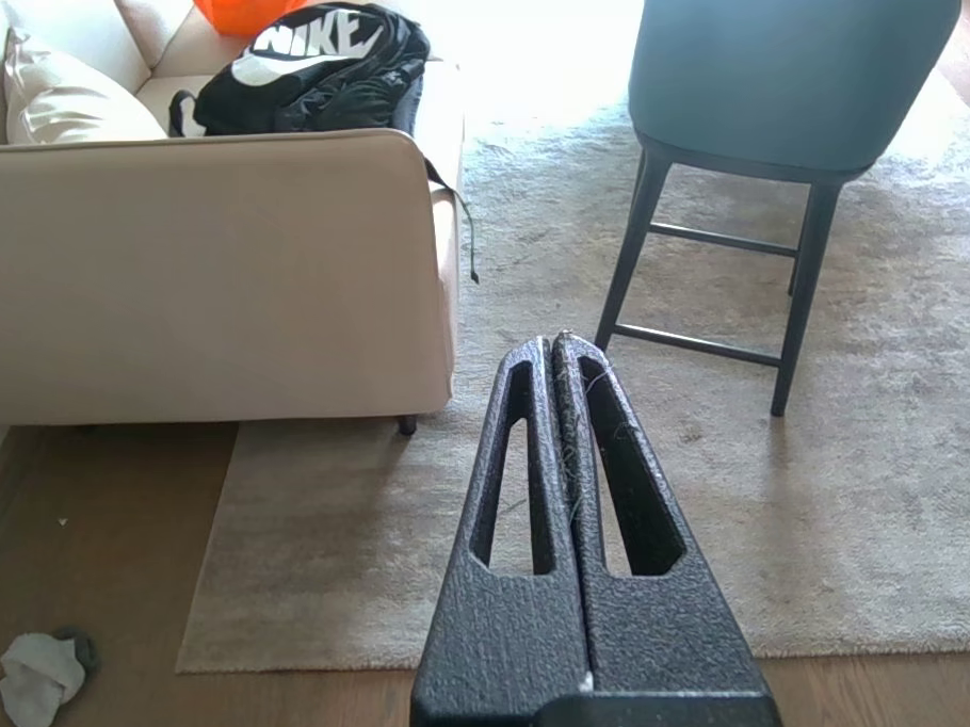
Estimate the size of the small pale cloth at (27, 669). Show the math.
Actual span: about 11.4 cm
Endpoints: (5, 652), (66, 700)
Span in pixels = sqrt((66 - 5)^2 + (700 - 652)^2) = 78 px
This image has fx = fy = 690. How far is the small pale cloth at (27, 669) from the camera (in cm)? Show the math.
Distance = focal length * actual span / span in pixels = 690 * 11.4 / 78 = 100.8 cm
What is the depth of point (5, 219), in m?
0.858
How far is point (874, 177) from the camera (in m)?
1.814
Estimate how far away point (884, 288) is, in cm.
156.3
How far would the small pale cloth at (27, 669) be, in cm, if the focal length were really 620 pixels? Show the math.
Distance = focal length * actual span / span in pixels = 620 * 11.4 / 78 = 90.6 cm
